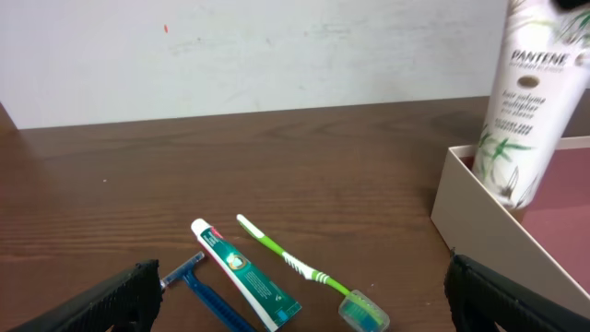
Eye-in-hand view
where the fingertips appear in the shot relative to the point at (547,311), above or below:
Above
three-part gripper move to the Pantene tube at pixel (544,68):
Right 6 inches / up 2 inches / forward 5 inches
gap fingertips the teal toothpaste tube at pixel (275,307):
7 inches
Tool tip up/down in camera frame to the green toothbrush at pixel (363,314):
Down
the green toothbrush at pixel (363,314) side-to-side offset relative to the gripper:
Right 2 inches
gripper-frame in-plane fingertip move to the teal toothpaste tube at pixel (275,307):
Left 1 inch / down 6 inches
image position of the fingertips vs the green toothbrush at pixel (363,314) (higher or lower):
Higher
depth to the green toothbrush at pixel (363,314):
9 inches
